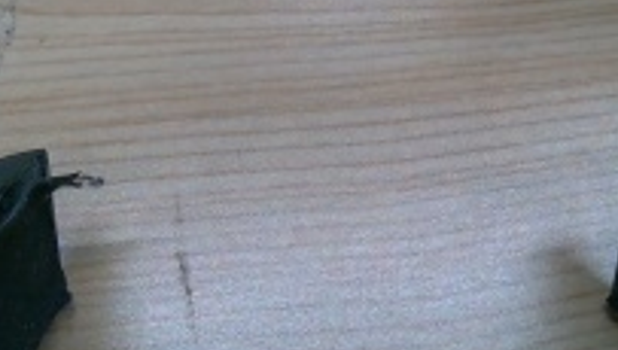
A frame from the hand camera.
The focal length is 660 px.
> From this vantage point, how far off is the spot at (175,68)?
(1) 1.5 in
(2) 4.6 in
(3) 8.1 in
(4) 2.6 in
2
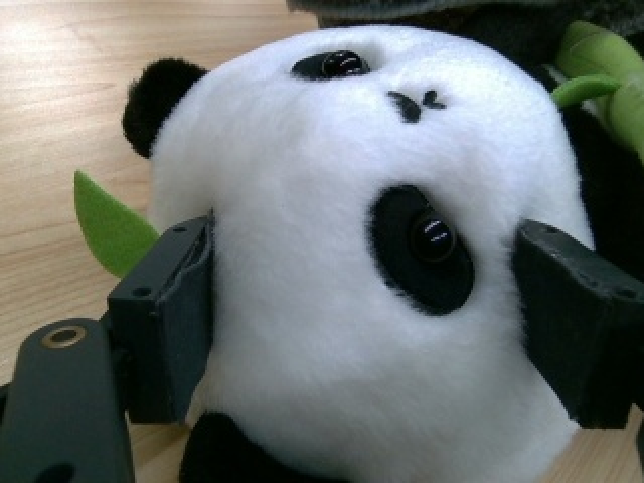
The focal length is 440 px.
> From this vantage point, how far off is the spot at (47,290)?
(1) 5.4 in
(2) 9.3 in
1
